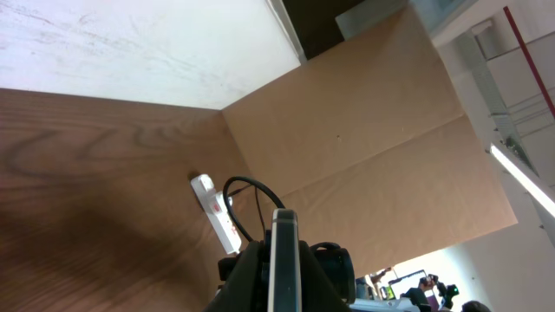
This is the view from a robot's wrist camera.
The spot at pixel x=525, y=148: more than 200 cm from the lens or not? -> yep
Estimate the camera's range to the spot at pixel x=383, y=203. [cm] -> ~100.9 cm
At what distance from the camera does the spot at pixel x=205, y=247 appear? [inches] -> ~24.8 in
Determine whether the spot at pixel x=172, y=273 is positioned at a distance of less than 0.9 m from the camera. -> yep
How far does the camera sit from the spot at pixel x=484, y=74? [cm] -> ~283.7 cm
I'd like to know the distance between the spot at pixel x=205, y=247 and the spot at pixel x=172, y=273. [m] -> ~0.131 m
